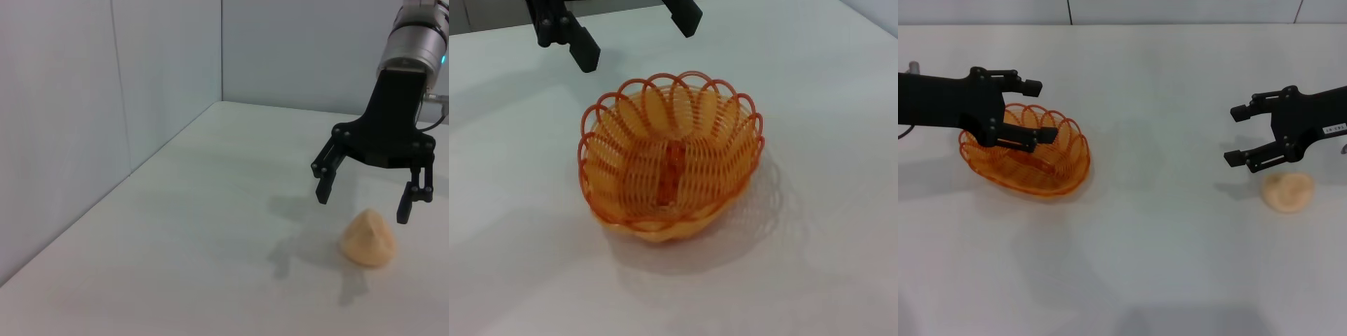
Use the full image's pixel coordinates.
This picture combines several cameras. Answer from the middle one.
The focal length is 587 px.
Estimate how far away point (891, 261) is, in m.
0.404
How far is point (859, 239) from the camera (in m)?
0.422
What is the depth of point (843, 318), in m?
0.366
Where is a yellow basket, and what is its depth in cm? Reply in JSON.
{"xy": [718, 189], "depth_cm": 45.1}
